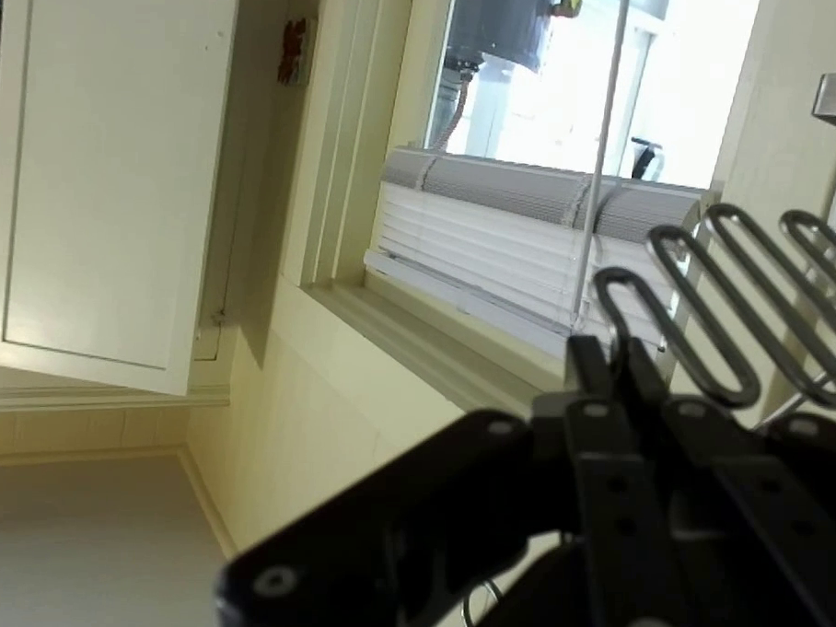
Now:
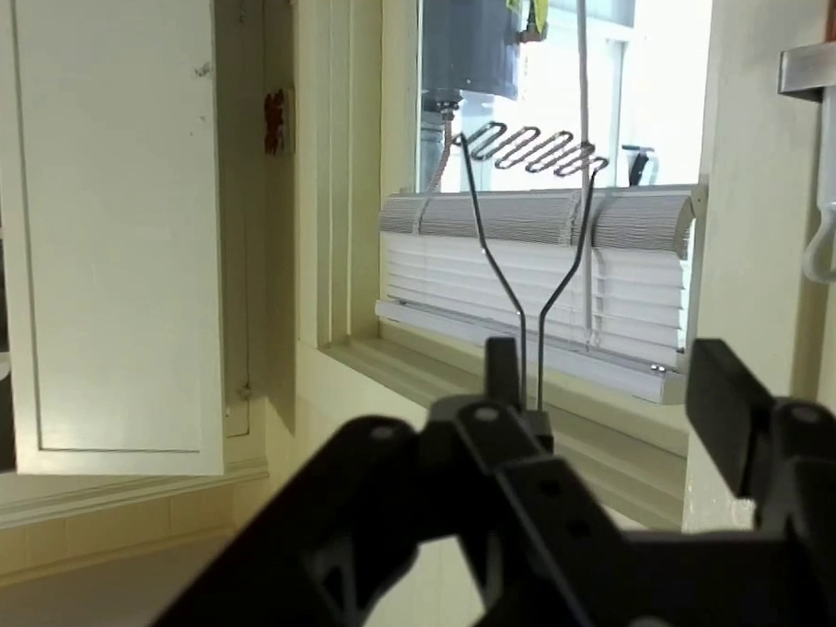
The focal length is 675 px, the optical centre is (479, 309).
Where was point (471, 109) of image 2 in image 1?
[491, 73]
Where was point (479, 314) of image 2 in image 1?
[468, 280]
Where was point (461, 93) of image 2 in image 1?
[483, 56]
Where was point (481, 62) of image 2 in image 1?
[510, 28]
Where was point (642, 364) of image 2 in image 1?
hidden
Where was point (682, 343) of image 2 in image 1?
[664, 343]
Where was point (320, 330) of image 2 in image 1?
[305, 270]
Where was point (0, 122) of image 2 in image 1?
[8, 1]
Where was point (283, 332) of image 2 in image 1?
[266, 265]
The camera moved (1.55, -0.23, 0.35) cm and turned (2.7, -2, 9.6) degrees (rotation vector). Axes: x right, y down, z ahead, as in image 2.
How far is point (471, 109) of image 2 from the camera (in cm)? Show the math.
In image 1: (491, 73)
Lens distortion: small
Without the rotation = (491, 73) rotated by (-2.7, 2, -9.6) degrees = (478, 107)
Disparity in x = 478 - 471 = 7 px, too small to triangulate
Depth ≈ 163.8 cm
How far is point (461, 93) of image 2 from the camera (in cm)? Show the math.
In image 1: (483, 56)
Lens distortion: small
Without the rotation = (483, 56) rotated by (-2.7, 2, -9.6) degrees = (467, 92)
Disparity in x = 467 - 461 = 6 px, too small to triangulate
Depth ≈ 160.8 cm
